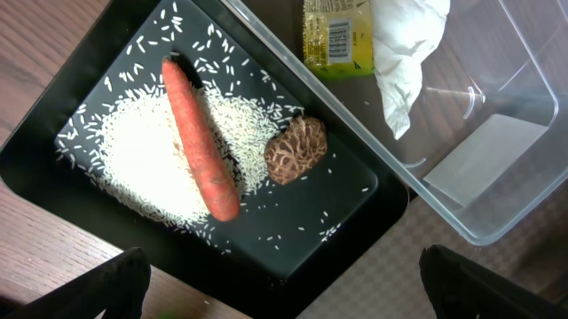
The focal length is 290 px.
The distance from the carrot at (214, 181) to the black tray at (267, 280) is fourteen centimetres.
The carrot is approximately two centimetres in width.
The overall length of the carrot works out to thirteen centimetres.
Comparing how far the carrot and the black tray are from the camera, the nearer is the carrot.
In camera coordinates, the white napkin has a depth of twenty-two centimetres.
